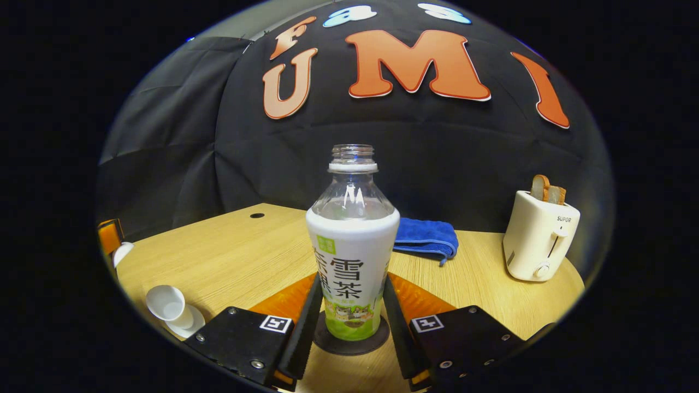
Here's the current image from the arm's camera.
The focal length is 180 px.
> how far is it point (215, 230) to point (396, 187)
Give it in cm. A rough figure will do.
That's roughly 52 centimeters.
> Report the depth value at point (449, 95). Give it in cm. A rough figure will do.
Point (449, 95) sits about 25 centimeters away.
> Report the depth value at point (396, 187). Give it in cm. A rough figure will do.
39 centimeters, roughly.
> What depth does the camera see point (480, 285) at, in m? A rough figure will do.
0.18 meters, roughly.
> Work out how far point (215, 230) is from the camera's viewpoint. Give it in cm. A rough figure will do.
Estimated at 39 centimeters.
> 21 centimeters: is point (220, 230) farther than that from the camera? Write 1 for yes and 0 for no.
1
